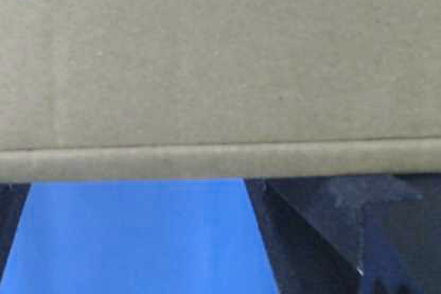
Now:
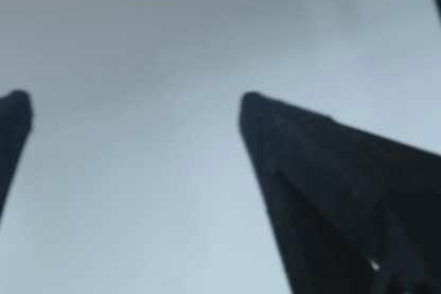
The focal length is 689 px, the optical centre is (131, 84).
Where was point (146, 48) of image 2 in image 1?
out of view
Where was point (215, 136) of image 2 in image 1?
out of view
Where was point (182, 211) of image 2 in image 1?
out of view
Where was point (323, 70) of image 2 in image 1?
out of view
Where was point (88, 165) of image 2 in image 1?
out of view
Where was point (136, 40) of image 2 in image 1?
out of view
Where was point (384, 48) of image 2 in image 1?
out of view
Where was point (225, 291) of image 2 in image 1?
out of view
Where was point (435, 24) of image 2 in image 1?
out of view
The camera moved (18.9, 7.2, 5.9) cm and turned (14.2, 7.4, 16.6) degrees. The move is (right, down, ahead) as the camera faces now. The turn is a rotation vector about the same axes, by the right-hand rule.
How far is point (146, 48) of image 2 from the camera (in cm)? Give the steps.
In image 1: out of view, so can't triangulate
Estimated depth ≈ 33.3 cm
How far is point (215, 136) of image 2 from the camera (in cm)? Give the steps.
In image 1: out of view, so can't triangulate
Estimated depth ≈ 33.9 cm
